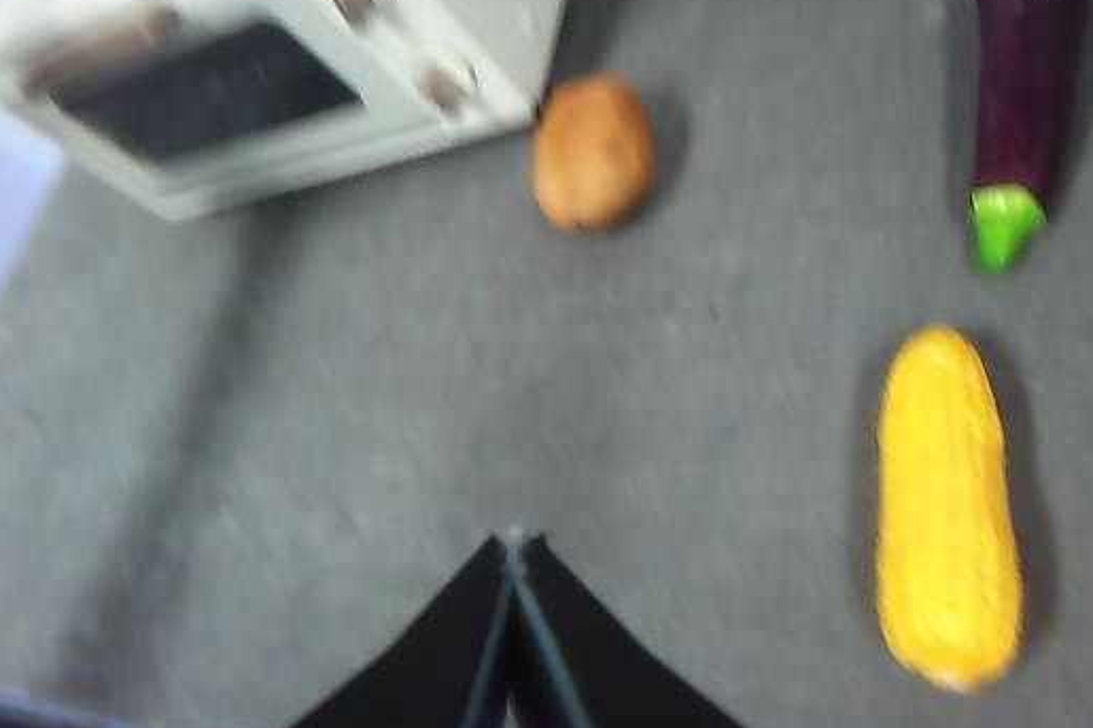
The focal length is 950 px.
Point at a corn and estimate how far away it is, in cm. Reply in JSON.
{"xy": [951, 593], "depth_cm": 31.8}
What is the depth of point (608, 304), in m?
0.502
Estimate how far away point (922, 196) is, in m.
0.428
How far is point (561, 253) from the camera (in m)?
0.536
